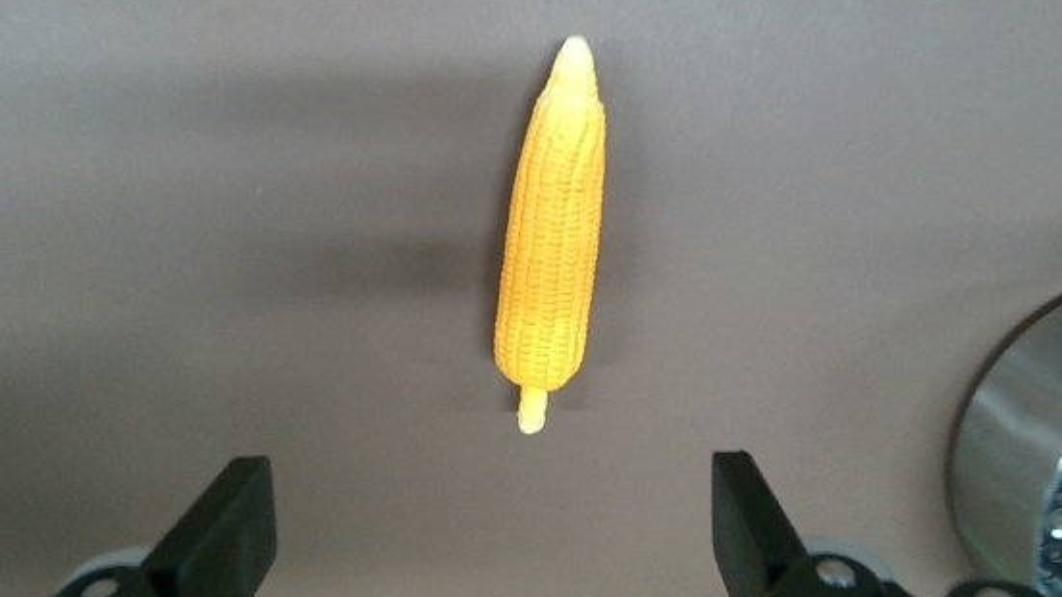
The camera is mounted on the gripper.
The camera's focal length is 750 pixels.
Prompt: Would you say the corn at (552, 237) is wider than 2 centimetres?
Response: yes

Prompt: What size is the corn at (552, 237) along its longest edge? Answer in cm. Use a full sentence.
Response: In the real world, the longest dimension of the corn at (552, 237) is about 21.3 centimetres.

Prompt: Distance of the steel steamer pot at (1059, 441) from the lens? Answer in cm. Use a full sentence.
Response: From where the picture was taken, the steel steamer pot at (1059, 441) is about 35.6 centimetres away.

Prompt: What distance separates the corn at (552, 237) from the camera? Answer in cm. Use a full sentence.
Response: Looking through the camera, the corn at (552, 237) is about 37.2 centimetres away.

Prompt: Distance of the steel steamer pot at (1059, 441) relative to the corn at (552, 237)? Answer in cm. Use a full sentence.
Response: The Euclidean distance from the corn at (552, 237) to the steel steamer pot at (1059, 441) measures 26.4 centimetres.

